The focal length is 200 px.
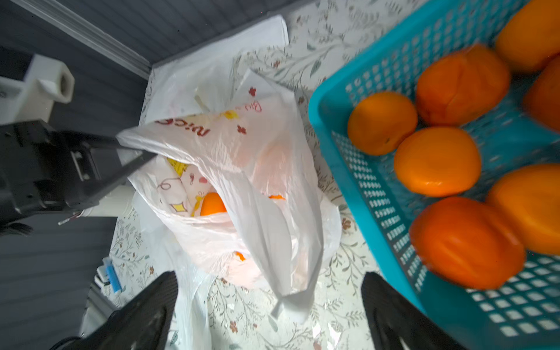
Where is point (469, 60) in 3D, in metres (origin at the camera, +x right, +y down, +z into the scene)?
(0.190, -0.099, 0.187)

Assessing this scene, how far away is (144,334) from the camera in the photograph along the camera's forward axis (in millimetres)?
76

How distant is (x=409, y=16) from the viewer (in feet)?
0.622

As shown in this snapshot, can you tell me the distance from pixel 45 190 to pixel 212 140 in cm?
14.5

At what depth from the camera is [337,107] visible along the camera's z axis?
24.2cm

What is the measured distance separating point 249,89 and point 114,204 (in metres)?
0.491

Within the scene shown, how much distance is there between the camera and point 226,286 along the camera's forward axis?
1.222ft

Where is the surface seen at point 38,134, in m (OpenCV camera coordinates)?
(-0.187, -0.028, 0.157)

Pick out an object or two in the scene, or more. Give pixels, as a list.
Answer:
- loose handle strip [288, 272]

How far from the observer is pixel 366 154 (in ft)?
0.900

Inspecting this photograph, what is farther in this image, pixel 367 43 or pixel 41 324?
pixel 41 324

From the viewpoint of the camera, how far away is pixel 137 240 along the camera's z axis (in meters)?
0.555

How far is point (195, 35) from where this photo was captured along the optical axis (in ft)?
1.904

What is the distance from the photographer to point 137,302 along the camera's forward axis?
0.239 ft

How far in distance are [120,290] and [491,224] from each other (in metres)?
0.770

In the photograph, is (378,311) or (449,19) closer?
(378,311)

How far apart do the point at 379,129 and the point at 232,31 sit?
19.06 inches

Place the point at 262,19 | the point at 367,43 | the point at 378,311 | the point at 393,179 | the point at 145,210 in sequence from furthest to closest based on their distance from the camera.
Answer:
the point at 145,210 → the point at 262,19 → the point at 367,43 → the point at 393,179 → the point at 378,311
